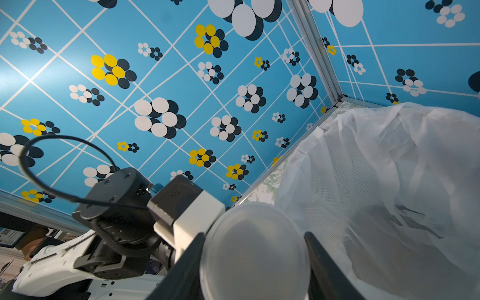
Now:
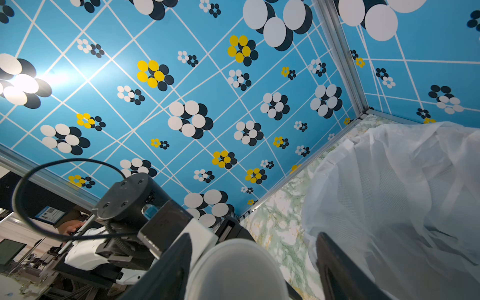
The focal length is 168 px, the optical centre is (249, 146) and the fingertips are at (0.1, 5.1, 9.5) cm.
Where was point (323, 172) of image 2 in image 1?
[295, 163]
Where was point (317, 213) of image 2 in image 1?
[290, 205]
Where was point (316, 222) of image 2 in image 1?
[290, 214]
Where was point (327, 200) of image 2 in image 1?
[300, 190]
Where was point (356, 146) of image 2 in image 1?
[326, 133]
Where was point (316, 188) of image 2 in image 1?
[288, 180]
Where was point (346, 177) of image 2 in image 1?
[318, 165]
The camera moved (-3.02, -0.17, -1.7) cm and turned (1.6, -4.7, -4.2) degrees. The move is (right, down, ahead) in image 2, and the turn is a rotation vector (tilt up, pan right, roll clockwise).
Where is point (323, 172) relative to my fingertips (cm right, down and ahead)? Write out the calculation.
Same point in image 1: (295, 163)
Lens distortion: small
With the camera's turn undone = (295, 163) rotated by (-1.6, 4.7, 4.2) degrees = (309, 172)
Shift in x = 309 − 323 = -14 px
Pixels from centre = 309 − 249 = 60 px
Depth = (focal length × move right − pixels from centre × move ahead) ÷ shift = (168 × (-3.02) − 60 × (-1.7)) ÷ (-14) = (-507.36 − (-102)) ÷ (-14) = -405.36 ÷ (-14) = 29.0 cm
Right of the camera ≈ 12.8 cm
Down from the camera ≈ 4.1 cm
From the fingertips = (right, down, depth) − fingertips = (12.8, 4.1, 29.0) − (0.1, 5.1, 9.5) = (12.7, -1.0, 19.5) cm
Between the fingers? no
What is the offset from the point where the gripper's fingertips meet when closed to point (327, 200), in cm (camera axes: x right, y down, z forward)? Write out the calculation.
Same point in image 1: (300, 190)
Lens distortion: small
With the camera's turn undone = (300, 190) rotated by (-1.6, 4.7, 4.2) degrees = (312, 201)
Shift in x = 312 − 327 = -15 px
Pixels from centre = 312 − 249 = 63 px
Depth = (focal length × move right − pixels from centre × move ahead) ÷ shift = (168 × (-3.02) − 63 × (-1.7)) ÷ (-15) = (-507.36 − (-107.1)) ÷ (-15) = -400.26 ÷ (-15) = 26.7 cm
Right of the camera ≈ 12.5 cm
Down from the camera ≈ 7.9 cm
From the fingertips = (right, down, depth) − fingertips = (12.5, 7.9, 26.7) − (0.1, 5.1, 9.5) = (12.4, 2.8, 17.2) cm
Between the fingers? no
